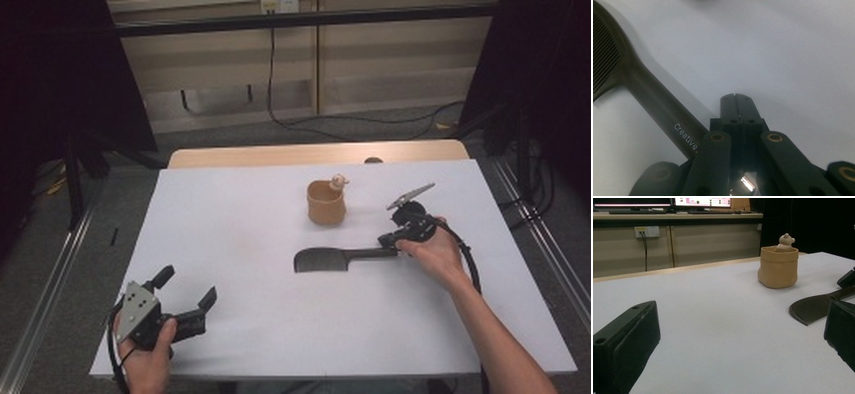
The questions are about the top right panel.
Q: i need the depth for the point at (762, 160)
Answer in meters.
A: roughly 0.066m
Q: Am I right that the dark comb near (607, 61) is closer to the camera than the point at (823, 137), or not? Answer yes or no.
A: no
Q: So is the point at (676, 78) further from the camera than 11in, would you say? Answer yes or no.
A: no
